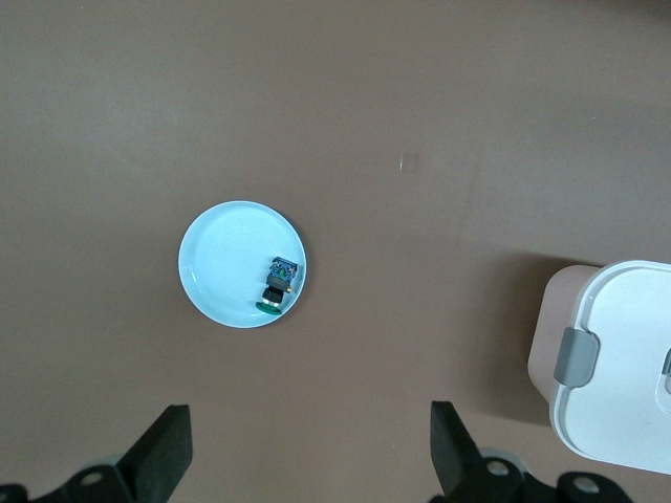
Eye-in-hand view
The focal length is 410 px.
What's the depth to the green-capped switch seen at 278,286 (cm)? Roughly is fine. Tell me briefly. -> Around 58 centimetres.
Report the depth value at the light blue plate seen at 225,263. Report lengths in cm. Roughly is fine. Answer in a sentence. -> It's 60 centimetres away.
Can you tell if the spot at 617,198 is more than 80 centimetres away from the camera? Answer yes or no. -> no
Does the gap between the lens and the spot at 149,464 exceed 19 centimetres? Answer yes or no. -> no
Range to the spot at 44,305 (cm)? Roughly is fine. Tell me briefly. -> Looks like 62 centimetres.
